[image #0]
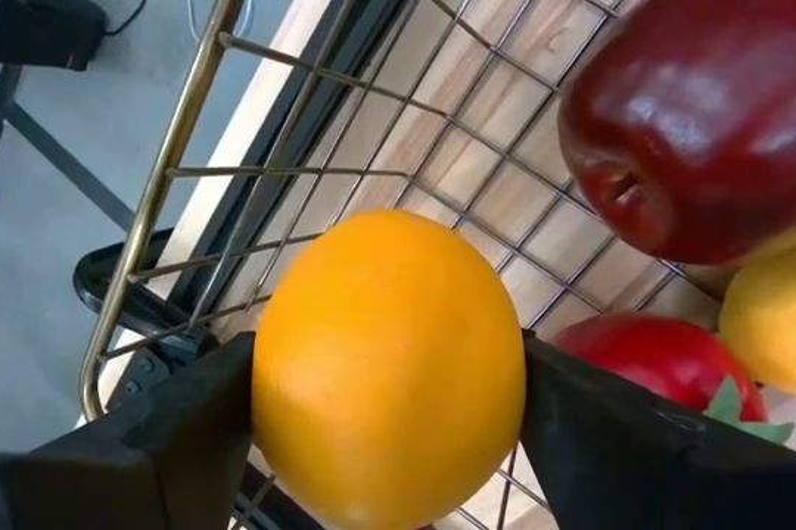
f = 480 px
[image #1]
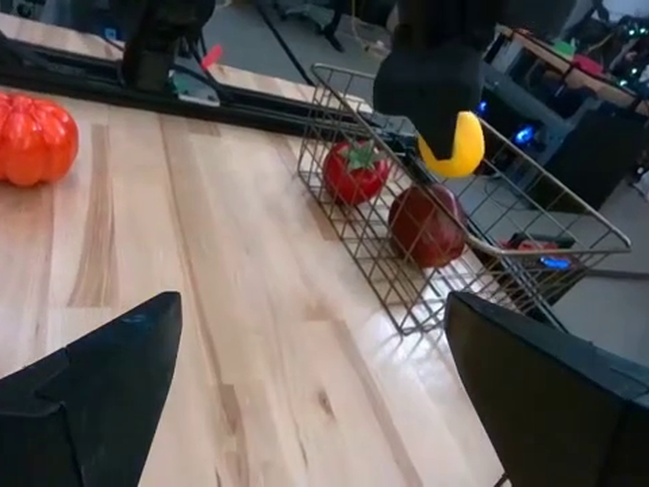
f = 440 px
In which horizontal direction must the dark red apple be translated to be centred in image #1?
left
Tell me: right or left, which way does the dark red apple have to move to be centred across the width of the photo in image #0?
left
